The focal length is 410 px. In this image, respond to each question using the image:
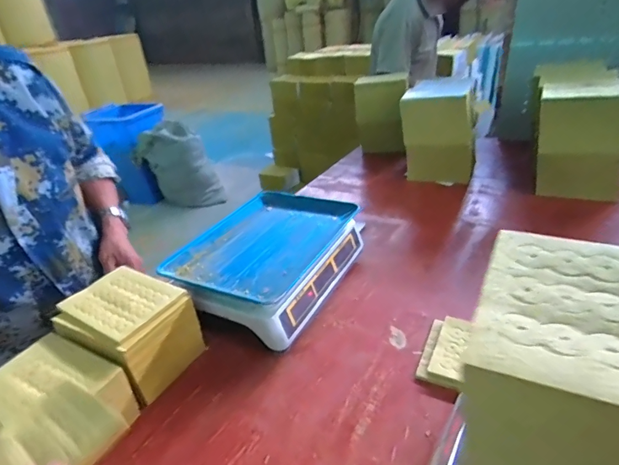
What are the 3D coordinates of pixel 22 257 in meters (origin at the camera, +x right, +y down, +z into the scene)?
(-0.468, 0.040, 0.672)

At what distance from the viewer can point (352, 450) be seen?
1.604 ft

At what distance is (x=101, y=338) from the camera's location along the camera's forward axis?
1.777 ft

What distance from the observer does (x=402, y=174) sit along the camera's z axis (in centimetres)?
113.3

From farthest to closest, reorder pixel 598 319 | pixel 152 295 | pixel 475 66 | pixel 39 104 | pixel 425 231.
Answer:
pixel 475 66, pixel 425 231, pixel 39 104, pixel 152 295, pixel 598 319

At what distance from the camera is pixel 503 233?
10.35 inches

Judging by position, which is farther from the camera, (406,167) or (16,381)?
(406,167)

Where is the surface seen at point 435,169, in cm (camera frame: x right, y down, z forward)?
(33.2, -16.7, 109.0)

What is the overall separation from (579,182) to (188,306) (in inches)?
35.86

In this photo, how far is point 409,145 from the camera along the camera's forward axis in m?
1.074

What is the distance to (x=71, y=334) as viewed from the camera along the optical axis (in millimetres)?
570

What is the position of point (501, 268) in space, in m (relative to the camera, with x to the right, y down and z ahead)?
(0.111, 0.021, 0.239)

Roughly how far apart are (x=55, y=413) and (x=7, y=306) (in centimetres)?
35.1

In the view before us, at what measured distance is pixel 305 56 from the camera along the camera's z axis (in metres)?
2.392

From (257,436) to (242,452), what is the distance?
0.025 meters

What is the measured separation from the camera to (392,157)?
122.4cm

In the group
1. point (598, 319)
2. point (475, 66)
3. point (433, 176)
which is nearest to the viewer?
point (598, 319)

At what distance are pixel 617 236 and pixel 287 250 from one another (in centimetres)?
69.9

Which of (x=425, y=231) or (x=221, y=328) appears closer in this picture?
(x=221, y=328)

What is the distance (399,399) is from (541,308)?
37.6 cm

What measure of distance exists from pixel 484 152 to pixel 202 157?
1871 millimetres

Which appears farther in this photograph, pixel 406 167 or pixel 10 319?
pixel 406 167

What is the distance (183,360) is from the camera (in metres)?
0.615
